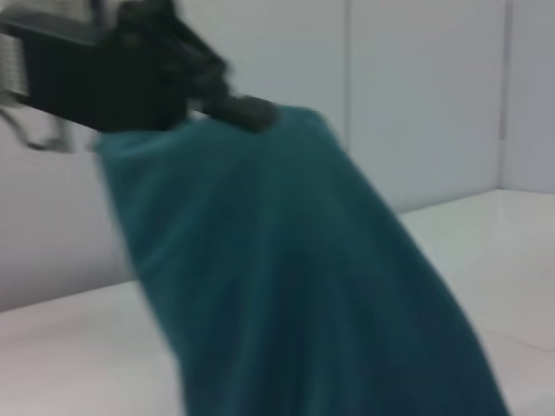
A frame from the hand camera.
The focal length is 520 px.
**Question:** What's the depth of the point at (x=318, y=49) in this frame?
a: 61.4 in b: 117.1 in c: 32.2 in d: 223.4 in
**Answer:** c

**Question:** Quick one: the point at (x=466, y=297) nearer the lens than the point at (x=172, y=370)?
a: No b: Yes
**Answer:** a

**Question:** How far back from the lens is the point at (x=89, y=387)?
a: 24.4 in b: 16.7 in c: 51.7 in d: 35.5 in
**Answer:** b

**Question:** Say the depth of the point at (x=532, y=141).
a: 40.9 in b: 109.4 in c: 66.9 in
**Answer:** a

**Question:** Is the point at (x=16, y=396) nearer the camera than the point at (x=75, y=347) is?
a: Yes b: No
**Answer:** a

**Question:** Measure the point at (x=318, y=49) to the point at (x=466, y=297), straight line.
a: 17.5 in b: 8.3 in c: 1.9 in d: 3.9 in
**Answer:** a

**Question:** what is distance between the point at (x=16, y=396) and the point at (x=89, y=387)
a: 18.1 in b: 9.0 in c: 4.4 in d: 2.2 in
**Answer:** d

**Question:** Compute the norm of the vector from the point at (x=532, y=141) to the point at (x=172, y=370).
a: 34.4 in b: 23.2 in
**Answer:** a

